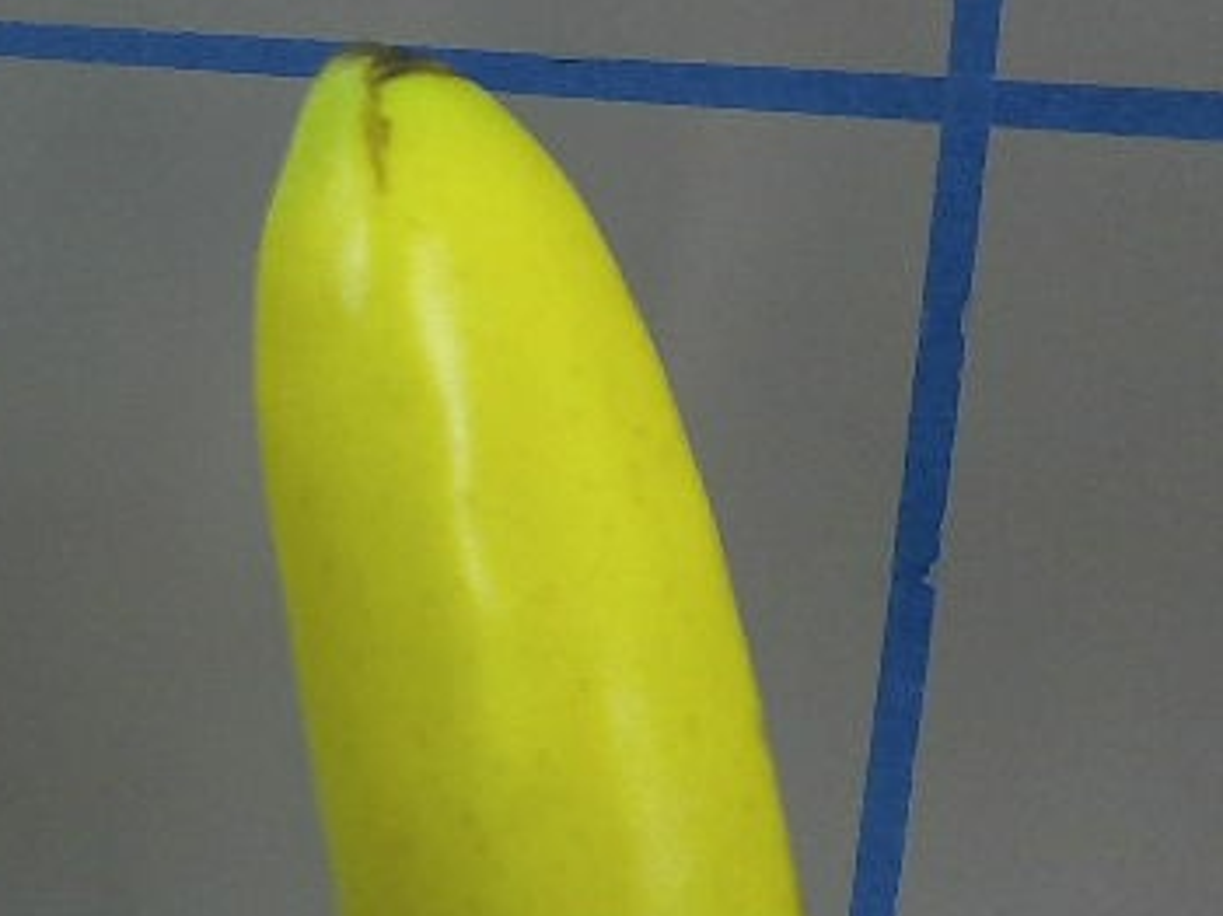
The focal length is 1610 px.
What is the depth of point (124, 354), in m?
0.45
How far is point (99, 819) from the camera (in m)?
0.45
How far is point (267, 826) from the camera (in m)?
0.43
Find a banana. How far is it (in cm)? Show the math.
Pixel: (529, 690)
Edge pixels: (292, 630), (722, 557)
Apparent size = √((722 − 292)² + (630 − 557)²) = 436 px
True size ≈ 4.0 cm
Depth = focal length × true size / apparent size = 1610 × 4.0 / 436 = 14.8 cm
